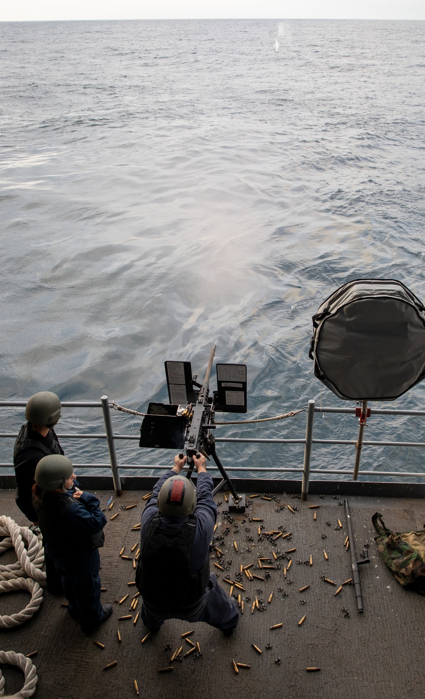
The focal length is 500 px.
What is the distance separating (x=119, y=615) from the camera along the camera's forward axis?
4453 millimetres

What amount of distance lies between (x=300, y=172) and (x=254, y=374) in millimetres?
21905

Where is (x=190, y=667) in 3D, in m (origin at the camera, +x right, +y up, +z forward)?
(-0.18, -2.57, 4.04)

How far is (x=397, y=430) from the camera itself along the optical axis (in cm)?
1217

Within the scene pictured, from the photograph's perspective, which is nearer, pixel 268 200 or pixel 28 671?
pixel 28 671

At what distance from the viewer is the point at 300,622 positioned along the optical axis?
4324mm

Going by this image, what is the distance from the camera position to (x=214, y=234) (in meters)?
23.8

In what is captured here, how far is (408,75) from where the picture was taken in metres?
64.2

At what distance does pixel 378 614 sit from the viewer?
4.36 m

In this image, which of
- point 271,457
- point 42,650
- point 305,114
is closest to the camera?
point 42,650

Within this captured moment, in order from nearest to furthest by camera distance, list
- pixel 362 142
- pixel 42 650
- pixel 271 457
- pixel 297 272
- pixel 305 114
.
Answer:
1. pixel 42 650
2. pixel 271 457
3. pixel 297 272
4. pixel 362 142
5. pixel 305 114

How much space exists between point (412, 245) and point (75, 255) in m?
14.8

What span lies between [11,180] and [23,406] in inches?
1195

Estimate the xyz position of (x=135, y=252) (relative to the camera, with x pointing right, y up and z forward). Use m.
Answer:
(-3.52, 4.46, 22.97)

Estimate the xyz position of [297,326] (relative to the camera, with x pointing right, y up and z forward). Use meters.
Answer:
(2.76, 0.75, 16.28)

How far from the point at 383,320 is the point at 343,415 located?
9.20 metres

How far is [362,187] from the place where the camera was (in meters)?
28.6

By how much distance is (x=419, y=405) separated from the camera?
41.8ft

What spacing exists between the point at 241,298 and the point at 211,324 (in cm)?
214

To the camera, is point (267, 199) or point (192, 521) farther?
point (267, 199)

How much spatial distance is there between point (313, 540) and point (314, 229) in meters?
20.6

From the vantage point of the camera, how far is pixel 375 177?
30.0m

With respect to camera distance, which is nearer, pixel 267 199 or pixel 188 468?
pixel 188 468
